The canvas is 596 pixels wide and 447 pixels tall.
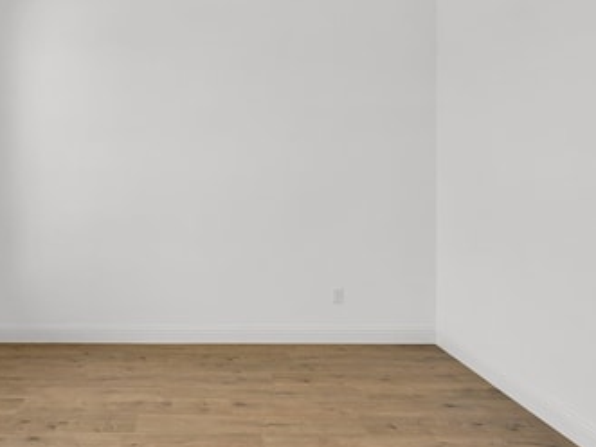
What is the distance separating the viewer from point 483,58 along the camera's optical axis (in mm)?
4072

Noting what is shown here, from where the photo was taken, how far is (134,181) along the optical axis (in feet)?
14.7

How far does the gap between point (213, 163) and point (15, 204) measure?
4.92 feet

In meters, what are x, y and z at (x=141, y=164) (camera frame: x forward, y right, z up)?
(4.46, -1.15, 0.43)

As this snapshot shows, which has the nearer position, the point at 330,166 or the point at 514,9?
the point at 514,9

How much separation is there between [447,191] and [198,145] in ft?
5.91

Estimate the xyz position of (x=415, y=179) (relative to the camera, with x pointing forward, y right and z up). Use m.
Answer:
(4.81, 0.84, 0.34)

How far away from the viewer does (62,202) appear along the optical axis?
4389 mm

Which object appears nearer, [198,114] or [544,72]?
[544,72]

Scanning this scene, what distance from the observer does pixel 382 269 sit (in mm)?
4805

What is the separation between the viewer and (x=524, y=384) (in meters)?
3.71

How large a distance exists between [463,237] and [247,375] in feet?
5.64

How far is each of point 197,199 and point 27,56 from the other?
1637mm

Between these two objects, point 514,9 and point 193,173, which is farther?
point 193,173

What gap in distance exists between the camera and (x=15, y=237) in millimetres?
4349

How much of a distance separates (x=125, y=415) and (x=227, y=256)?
64.3 inches

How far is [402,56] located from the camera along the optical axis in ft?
15.5

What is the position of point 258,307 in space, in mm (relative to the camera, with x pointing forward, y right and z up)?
(4680, -308, -613)

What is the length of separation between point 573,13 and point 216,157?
94.1 inches

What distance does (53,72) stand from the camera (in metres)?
4.31

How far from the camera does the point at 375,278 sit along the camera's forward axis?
4.80 meters
